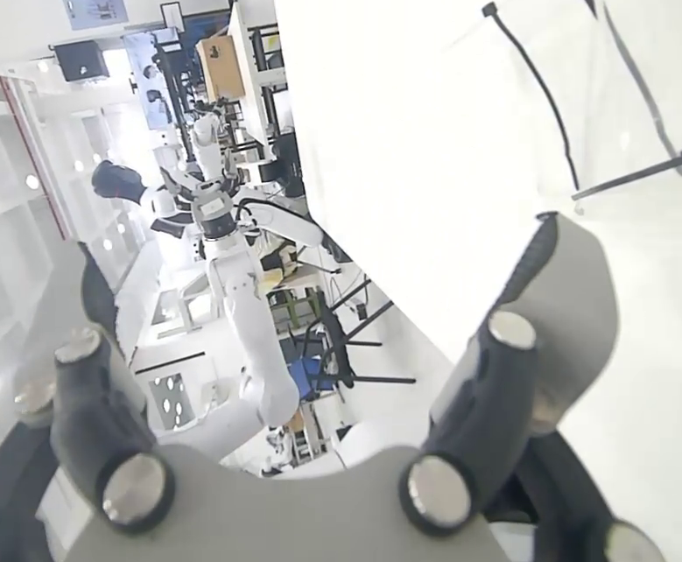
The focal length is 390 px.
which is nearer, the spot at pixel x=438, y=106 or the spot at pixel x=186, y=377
The spot at pixel x=438, y=106.
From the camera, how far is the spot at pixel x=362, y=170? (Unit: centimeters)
50.9 centimetres.
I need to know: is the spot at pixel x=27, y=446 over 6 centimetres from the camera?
Yes.
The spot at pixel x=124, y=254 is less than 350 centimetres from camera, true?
No.
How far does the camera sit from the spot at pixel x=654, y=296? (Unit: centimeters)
17.6 centimetres.
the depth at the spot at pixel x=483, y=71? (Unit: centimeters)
22.4 centimetres.
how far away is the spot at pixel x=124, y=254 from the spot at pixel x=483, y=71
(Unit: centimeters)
539.6 centimetres.
